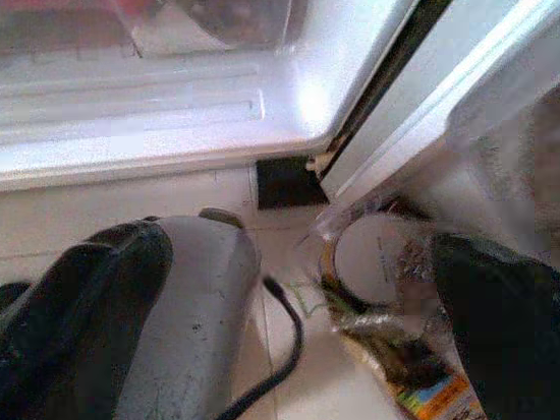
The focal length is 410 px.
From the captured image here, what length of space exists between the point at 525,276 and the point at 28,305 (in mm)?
82

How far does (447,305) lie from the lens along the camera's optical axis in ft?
0.32

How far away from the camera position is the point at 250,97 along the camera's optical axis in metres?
0.39

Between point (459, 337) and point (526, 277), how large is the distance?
0.081ft

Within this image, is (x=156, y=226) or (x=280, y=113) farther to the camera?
(x=280, y=113)

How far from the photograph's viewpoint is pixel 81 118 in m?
0.38

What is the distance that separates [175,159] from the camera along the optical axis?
0.38 metres

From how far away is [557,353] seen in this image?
0.207 ft

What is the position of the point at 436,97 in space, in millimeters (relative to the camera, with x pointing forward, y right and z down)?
(172, 65, -47)

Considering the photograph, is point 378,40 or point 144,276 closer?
point 144,276

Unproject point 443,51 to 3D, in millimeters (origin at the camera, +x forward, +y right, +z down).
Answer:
(160, 63, -61)

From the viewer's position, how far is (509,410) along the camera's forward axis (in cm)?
7.5

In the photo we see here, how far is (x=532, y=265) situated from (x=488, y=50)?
0.09 metres

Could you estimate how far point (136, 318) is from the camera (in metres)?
0.09

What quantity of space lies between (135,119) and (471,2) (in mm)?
311

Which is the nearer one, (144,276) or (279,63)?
(144,276)

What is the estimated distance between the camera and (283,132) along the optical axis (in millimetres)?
384

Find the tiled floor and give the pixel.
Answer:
(98, 224)
